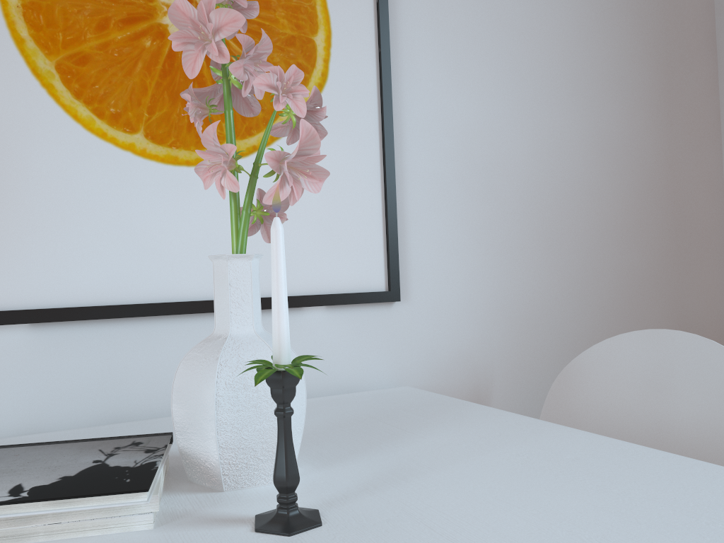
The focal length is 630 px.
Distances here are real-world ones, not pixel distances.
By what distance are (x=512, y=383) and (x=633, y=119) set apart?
737 mm

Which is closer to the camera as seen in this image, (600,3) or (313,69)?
(313,69)

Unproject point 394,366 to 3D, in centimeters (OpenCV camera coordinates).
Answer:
(10, 20, 122)

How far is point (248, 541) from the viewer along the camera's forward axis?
505 mm

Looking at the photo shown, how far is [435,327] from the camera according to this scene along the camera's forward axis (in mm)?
1269

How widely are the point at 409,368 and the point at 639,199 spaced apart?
2.52ft

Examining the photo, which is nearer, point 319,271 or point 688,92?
point 319,271

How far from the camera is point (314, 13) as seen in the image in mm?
1165

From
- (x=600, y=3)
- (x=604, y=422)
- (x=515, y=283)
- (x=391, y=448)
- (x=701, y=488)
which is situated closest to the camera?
(x=701, y=488)

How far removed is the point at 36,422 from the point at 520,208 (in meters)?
1.02

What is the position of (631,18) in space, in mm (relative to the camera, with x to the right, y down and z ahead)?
(717, -614, 1561)

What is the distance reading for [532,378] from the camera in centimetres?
138

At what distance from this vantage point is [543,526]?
20.2 inches

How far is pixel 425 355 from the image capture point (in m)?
1.26

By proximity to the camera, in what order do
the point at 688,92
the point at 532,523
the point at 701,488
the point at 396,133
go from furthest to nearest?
the point at 688,92 → the point at 396,133 → the point at 701,488 → the point at 532,523

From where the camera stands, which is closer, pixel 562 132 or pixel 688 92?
pixel 562 132

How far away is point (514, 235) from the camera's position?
1369 mm

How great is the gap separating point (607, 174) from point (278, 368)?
4.01 feet

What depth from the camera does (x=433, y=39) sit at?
51.0 inches

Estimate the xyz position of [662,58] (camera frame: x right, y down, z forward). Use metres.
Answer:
(0.82, -0.53, 1.61)

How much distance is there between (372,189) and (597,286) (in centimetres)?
64

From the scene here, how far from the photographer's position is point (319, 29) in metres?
1.17

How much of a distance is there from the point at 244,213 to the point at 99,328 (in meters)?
0.44
